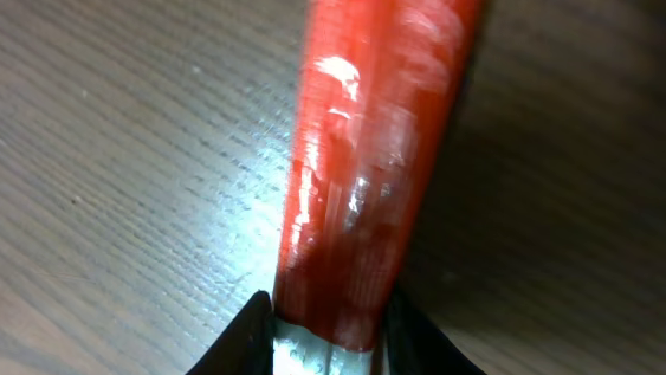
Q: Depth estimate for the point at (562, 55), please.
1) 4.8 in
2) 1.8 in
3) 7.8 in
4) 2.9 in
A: 4) 2.9 in
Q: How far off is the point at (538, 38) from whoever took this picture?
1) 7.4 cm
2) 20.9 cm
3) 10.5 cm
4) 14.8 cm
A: 1) 7.4 cm
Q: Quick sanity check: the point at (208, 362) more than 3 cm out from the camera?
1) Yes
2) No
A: 1) Yes
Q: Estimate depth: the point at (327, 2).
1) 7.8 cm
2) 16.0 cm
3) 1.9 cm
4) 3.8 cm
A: 1) 7.8 cm
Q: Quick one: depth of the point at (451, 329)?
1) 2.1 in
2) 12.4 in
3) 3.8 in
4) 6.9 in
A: 3) 3.8 in
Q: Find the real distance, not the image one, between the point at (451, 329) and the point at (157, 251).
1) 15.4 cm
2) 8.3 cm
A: 2) 8.3 cm
